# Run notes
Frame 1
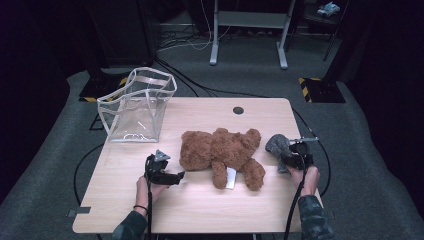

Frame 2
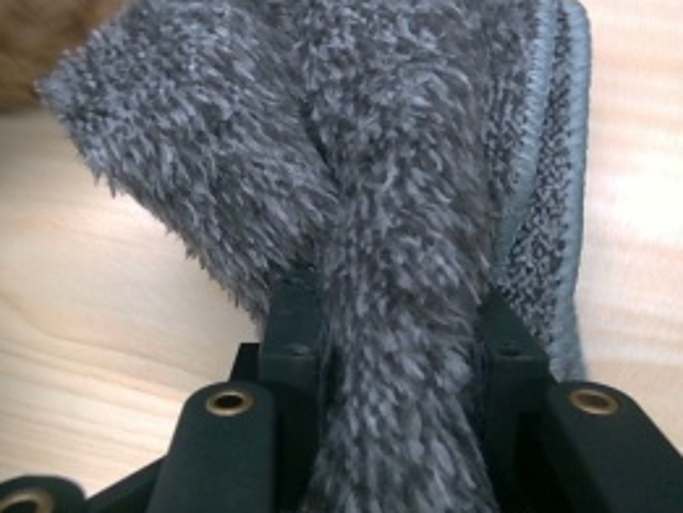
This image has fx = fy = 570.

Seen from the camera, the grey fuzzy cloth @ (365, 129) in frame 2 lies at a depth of 113 millimetres.
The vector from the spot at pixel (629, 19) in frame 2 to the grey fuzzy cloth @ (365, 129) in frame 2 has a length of 117 millimetres.
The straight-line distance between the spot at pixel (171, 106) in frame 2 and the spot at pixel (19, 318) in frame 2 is 75 millimetres.
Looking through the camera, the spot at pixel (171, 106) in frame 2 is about 122 millimetres away.
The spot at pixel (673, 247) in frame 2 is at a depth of 150 millimetres.
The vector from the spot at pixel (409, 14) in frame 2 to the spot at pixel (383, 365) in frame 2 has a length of 83 millimetres.
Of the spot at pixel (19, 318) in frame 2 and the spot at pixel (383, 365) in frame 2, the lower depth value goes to the spot at pixel (383, 365) in frame 2.
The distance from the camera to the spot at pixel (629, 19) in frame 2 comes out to 178 millimetres.
